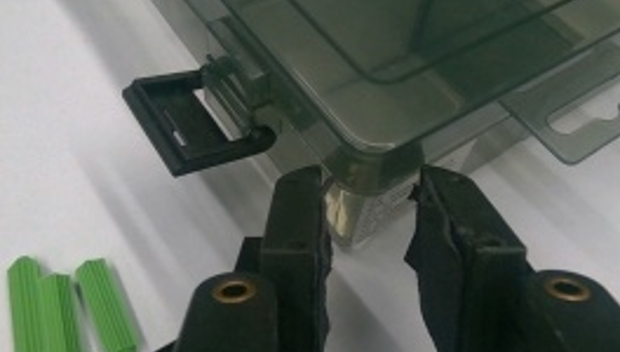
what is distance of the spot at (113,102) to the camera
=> Maybe 6.1 inches.
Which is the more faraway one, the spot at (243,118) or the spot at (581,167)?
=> The spot at (581,167) is more distant.
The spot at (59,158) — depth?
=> Looks like 5.6 inches.
